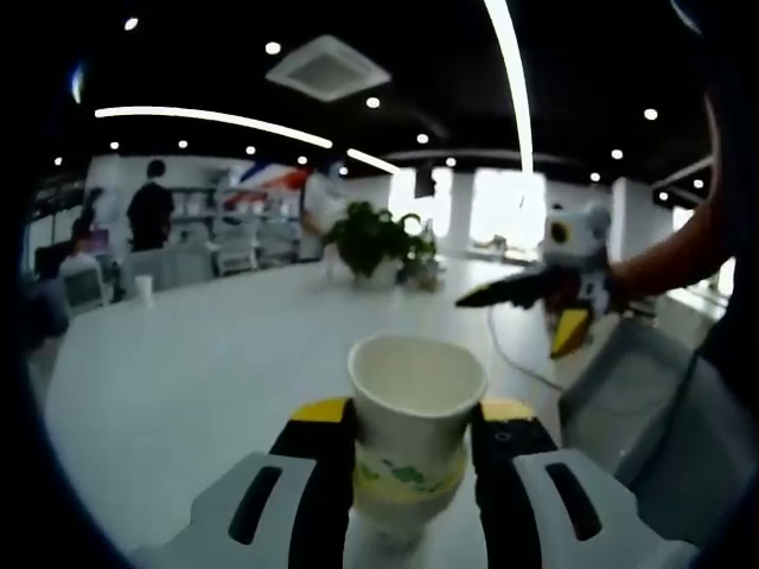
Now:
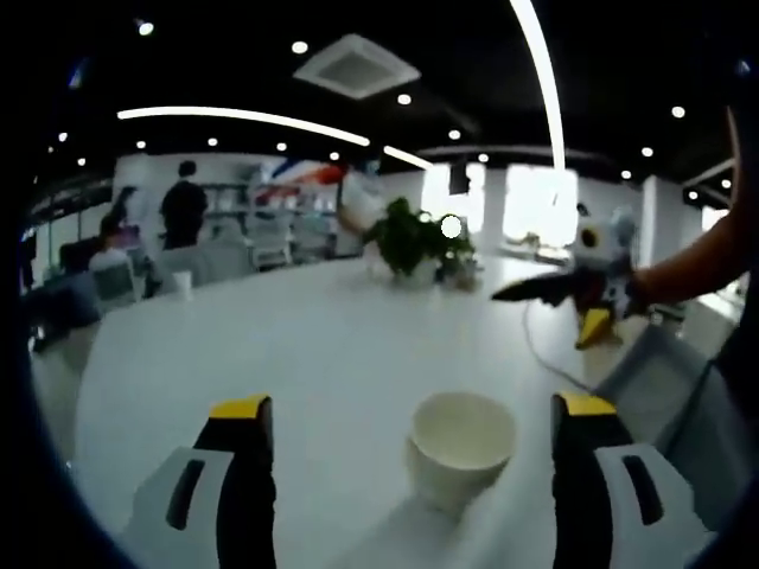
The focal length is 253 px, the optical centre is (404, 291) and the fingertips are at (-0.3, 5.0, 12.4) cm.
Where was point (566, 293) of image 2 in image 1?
[536, 296]
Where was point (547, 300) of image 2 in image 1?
[517, 303]
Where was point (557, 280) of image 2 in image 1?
[527, 280]
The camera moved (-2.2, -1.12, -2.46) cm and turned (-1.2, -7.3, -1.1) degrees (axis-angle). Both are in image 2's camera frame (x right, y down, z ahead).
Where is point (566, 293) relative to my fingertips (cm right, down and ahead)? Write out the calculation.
In image 1: (536, 296)
Lens distortion: too large to triangulate
Depth ≈ 27.8 cm
Right of the camera ≈ 20.9 cm
Down from the camera ≈ 0.3 cm
Offset = (right, down, depth) - fingertips = (20.9, 0.3, 27.8) - (-0.3, 5.0, 12.4) = (21.2, -4.7, 15.4) cm
Between the fingers? no
